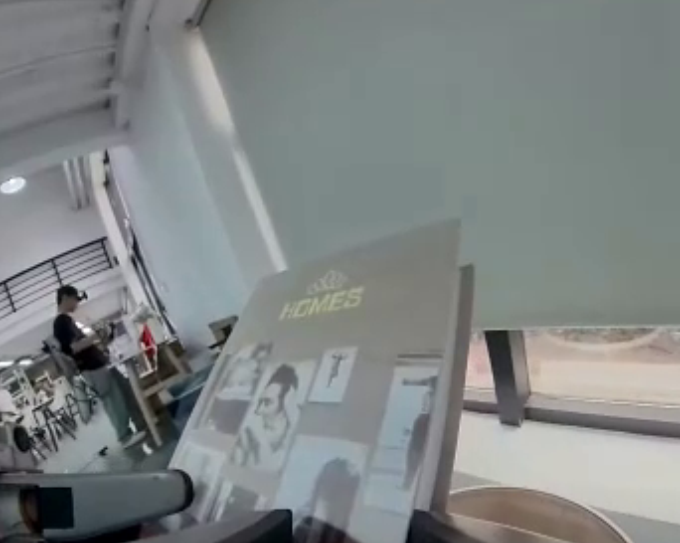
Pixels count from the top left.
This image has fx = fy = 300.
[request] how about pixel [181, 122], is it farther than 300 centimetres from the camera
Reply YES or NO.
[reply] NO
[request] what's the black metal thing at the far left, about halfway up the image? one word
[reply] railing
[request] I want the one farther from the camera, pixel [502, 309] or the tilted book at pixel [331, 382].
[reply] pixel [502, 309]
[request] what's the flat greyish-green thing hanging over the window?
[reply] a window blind
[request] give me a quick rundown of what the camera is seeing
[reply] The view is tilted, inside a bright room with white walls and a large pale blind over a window. A greyish-brown book with pictures on its cover stands close to the camera, with gripper parts along the bottom edge. On the left, a person in a cap and dark top stands by a table, with stools and a black railing further back.
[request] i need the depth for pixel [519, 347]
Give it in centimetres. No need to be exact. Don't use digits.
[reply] eighty centimetres
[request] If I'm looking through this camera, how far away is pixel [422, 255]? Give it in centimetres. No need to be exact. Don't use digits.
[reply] fifteen centimetres
